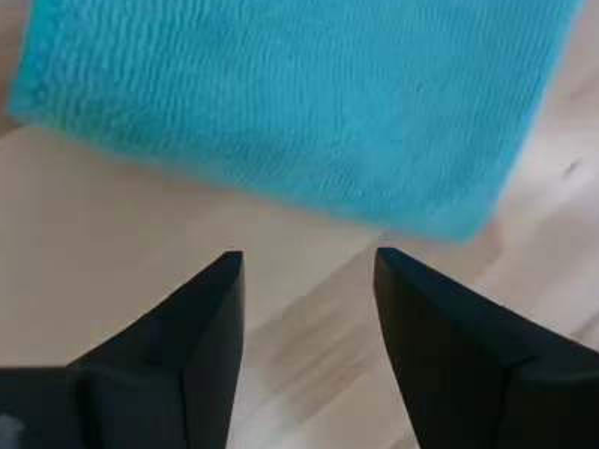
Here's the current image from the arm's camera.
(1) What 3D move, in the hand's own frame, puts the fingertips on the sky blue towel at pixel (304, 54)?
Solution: Right by 0.1 centimetres; up by 4.4 centimetres; forward by 4.3 centimetres
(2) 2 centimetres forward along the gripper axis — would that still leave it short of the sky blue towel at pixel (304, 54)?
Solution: Yes
